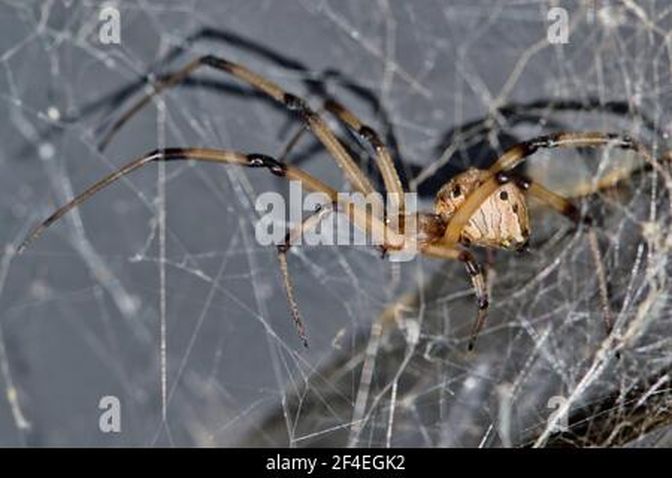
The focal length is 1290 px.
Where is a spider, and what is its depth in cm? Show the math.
Location: (435, 230)
Edge pixels: (103, 145), (659, 168)
Size in pixels = √((659 − 103)² + (168 − 145)²) = 556 px
Real size ≈ 3.3 cm
Distance = focal length × real size ÷ size in pixels = 1290 × 3.3 ÷ 556 = 7.7 cm
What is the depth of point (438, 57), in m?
0.10
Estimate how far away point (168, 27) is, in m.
0.10
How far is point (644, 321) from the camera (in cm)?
7.5
